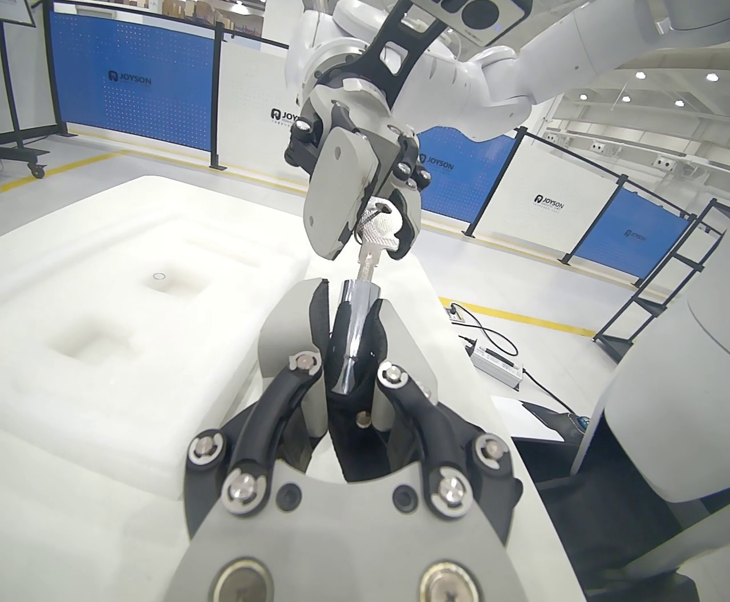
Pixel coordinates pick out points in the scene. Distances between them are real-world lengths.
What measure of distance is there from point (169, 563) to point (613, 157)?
578.4cm

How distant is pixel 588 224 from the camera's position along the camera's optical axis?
3269mm

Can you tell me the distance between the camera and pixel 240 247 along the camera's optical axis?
355 millimetres

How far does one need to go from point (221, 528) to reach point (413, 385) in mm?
60

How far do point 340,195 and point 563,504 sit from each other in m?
0.736

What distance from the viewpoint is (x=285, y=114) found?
8.461 feet

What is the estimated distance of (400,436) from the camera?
8.1cm

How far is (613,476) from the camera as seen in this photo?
1.492 feet

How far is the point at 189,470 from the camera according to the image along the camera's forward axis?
65mm

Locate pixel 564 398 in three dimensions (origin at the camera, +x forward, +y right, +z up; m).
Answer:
(1.418, 1.164, -0.495)

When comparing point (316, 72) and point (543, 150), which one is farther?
point (543, 150)

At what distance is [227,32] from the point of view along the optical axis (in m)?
2.197

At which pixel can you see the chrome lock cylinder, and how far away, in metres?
[351, 342], 0.114 metres

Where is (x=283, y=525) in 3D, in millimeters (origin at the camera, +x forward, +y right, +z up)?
(53, -13, -44)

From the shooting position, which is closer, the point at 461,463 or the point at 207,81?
the point at 461,463

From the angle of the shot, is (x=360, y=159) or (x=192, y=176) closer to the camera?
(x=360, y=159)

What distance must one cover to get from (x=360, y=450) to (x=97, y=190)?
2.495 metres

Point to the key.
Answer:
(379, 227)

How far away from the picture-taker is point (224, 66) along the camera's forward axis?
2.309 m
